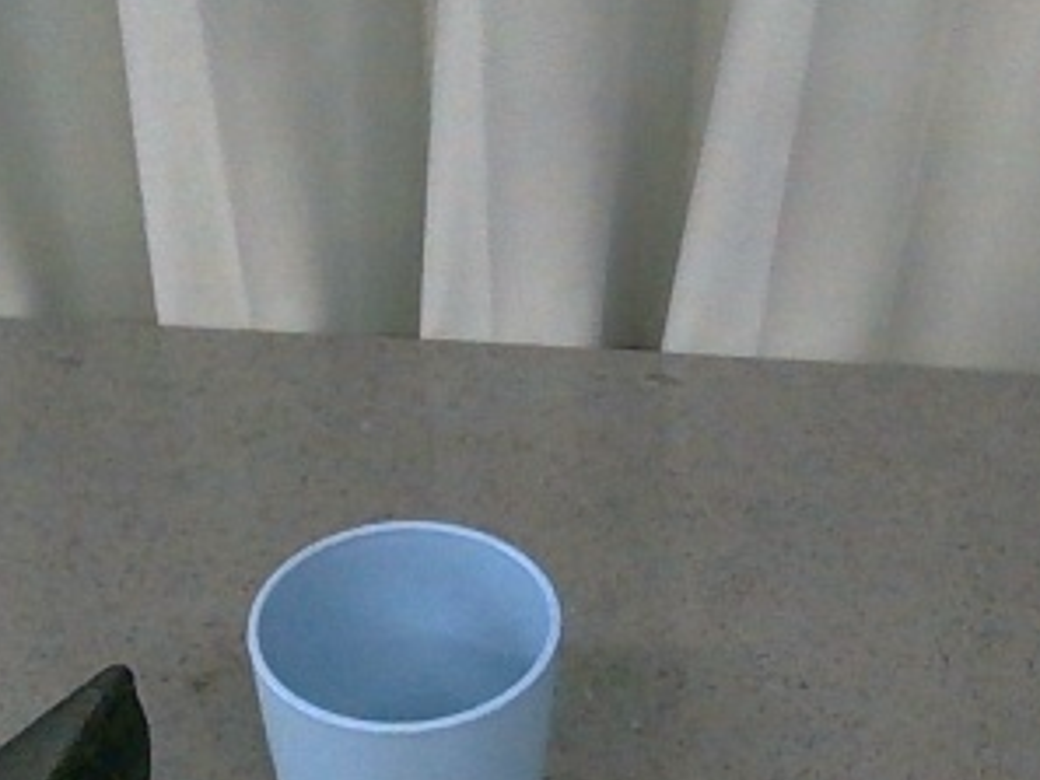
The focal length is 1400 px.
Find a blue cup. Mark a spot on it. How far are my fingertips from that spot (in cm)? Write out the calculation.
Where the fingertips would meet: pixel (709, 721), depth ≈ 10.2 cm
Blue cup: pixel (397, 634), depth ≈ 40.0 cm
Forward = object depth - fingertip depth = 40.0 - 10.2 = 29.8 cm
Right of the fingertips ≈ -6.3 cm
Down from the fingertips ≈ 3.8 cm
Straight-line distance = √(forward² + right² + down²) = √(29.8² + (-6.3)² + 3.8²) = 30.7 cm
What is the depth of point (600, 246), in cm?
66.9
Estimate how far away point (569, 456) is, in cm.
60.6
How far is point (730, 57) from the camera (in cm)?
59.5
